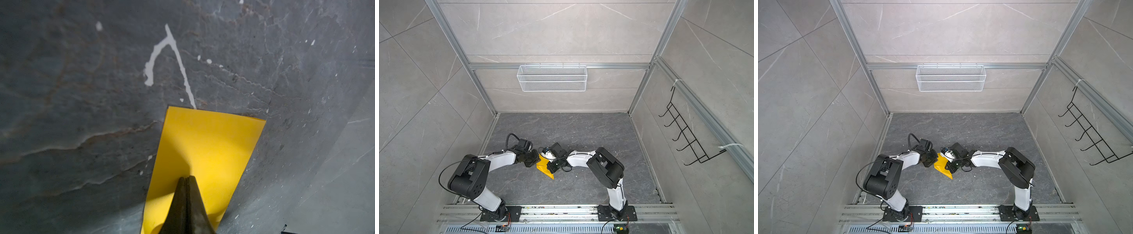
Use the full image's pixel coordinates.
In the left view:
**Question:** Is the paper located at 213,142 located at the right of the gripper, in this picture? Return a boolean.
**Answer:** true

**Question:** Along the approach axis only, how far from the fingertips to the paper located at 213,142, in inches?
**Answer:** The paper located at 213,142: 0.6in.

